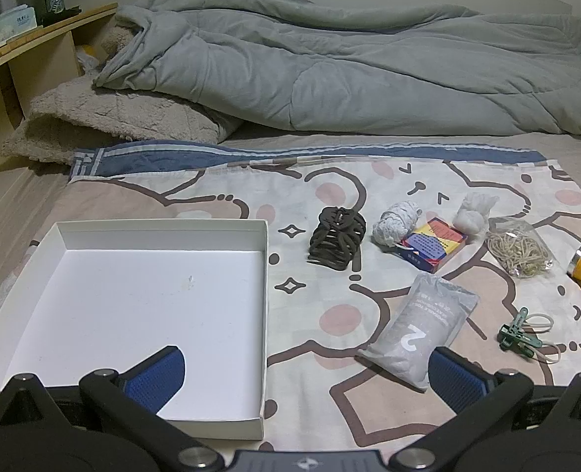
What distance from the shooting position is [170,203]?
22.35 inches

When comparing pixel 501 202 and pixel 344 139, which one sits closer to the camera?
pixel 501 202

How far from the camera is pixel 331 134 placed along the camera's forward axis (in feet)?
2.53

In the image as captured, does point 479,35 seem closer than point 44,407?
No

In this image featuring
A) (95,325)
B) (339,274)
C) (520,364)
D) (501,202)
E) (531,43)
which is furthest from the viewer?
(531,43)

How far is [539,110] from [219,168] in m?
0.78

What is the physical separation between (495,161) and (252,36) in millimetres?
595

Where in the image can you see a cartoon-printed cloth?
(332, 200)

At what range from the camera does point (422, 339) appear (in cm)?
34.3

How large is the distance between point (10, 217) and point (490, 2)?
4.987 feet

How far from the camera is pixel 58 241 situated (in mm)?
465

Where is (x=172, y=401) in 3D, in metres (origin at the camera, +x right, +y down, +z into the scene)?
(-0.116, 0.157, 0.320)

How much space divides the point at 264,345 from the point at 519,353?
280 mm

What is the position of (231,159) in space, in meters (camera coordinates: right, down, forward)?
(-0.109, -0.142, 0.667)

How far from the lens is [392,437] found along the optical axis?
0.28 metres

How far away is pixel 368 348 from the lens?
35.3 cm

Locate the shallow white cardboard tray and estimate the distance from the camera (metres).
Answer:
(159, 227), 0.474 metres

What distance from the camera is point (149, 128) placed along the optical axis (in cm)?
64.7

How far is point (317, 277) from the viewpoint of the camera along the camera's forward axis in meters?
0.45
